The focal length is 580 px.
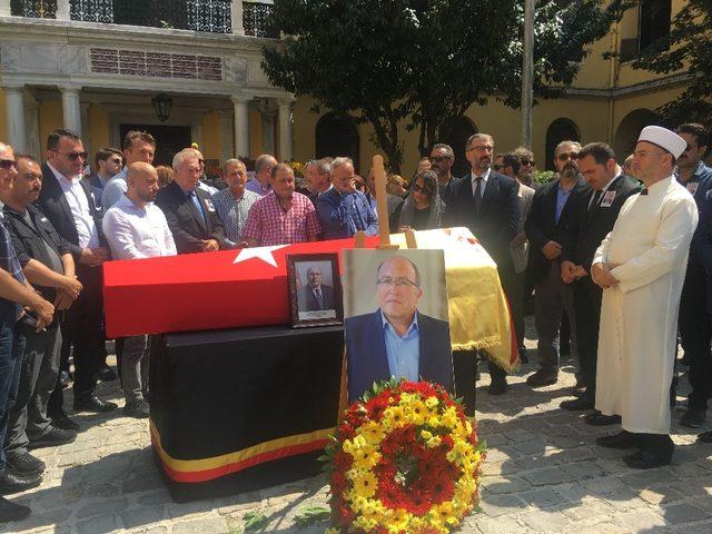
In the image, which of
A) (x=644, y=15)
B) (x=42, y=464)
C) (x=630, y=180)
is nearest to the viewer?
(x=42, y=464)

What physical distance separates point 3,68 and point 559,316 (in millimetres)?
12005

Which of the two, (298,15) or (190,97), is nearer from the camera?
(298,15)

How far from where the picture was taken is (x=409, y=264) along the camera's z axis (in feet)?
10.1

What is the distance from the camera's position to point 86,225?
15.2 ft

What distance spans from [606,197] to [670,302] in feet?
3.38

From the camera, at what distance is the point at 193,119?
619 inches

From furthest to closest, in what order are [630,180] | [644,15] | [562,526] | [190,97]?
[644,15], [190,97], [630,180], [562,526]

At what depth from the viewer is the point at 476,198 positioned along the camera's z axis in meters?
5.13

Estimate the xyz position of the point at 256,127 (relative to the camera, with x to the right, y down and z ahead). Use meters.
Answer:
(-2.71, -3.79, 15.88)

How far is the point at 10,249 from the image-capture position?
305 cm

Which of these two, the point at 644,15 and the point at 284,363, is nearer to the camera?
the point at 284,363

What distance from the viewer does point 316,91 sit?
12.5m

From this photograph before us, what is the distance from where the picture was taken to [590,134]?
19969 mm

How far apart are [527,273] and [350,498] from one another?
335cm

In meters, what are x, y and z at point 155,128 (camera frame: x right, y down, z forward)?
(-5.36, -3.69, 15.59)

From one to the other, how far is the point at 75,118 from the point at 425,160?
9.17 meters

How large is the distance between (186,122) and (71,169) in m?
11.8

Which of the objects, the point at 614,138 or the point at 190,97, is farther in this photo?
the point at 614,138

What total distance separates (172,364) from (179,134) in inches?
551

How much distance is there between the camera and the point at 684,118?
14.5 meters

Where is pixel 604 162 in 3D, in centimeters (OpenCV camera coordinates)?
(181, -76, 425)

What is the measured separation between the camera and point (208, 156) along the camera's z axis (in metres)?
16.1
